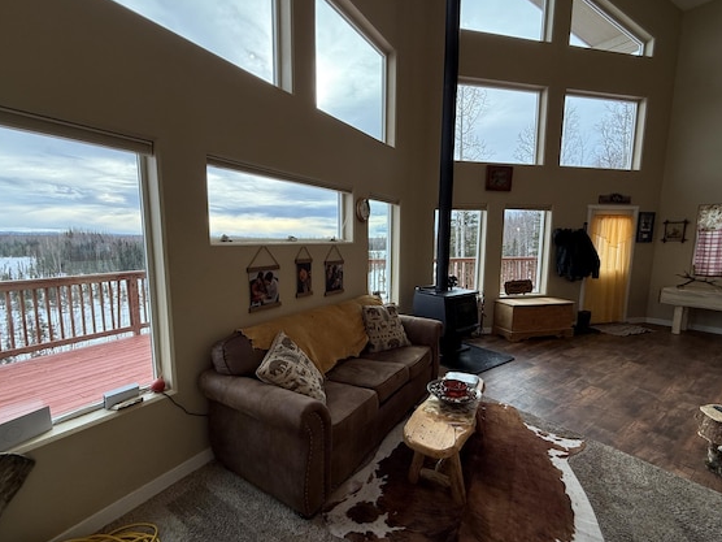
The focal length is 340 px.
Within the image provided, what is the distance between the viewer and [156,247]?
186 cm

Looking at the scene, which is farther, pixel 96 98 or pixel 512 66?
pixel 512 66

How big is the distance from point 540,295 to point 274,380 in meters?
4.83

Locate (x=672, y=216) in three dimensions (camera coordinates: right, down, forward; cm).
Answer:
(489, -84, 573)

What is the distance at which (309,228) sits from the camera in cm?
315

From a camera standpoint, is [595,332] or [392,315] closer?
[392,315]

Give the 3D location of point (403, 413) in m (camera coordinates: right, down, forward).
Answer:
(0.32, 1.15, 2.68)

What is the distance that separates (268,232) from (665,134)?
661cm

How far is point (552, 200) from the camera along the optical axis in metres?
5.34

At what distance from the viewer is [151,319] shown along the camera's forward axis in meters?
1.87

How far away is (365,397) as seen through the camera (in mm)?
2129

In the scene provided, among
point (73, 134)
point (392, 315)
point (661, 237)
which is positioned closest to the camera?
point (73, 134)

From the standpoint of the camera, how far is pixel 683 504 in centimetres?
186

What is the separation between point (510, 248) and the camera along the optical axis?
5375 millimetres

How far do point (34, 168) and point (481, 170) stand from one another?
484cm

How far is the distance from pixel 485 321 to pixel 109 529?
4.78m

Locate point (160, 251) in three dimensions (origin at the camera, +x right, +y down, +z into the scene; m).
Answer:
(-1.14, -0.11, 1.85)

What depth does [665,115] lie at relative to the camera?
5.75 metres

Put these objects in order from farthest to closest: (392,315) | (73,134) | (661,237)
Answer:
(661,237) → (392,315) → (73,134)

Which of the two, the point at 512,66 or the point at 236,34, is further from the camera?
the point at 512,66

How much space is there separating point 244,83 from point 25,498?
2531mm

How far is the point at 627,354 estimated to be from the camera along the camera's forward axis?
4.33m

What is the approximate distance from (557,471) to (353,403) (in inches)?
52.1
